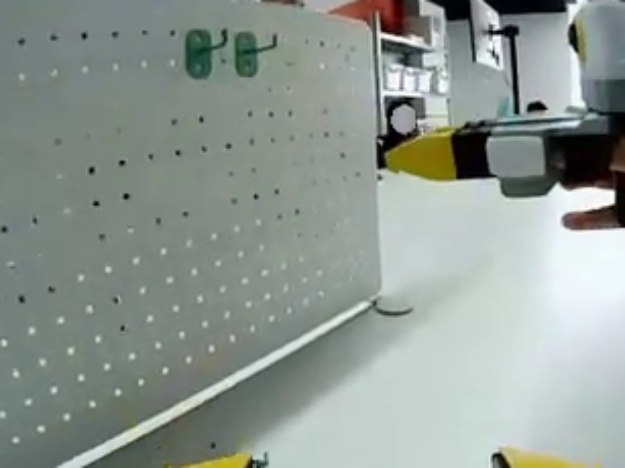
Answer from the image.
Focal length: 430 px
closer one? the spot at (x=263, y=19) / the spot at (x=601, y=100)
The spot at (x=601, y=100)
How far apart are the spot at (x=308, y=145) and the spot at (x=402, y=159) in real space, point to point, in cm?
Approximately 22.5 cm
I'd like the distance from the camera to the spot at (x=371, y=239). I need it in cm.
Approximately 55.1 cm
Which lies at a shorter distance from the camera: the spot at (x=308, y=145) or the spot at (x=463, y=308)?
The spot at (x=308, y=145)
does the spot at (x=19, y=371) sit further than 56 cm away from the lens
No
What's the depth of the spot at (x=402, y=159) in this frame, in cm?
Approximately 23.7 cm
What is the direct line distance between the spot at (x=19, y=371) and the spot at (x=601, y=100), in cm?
Approximately 40.5 cm
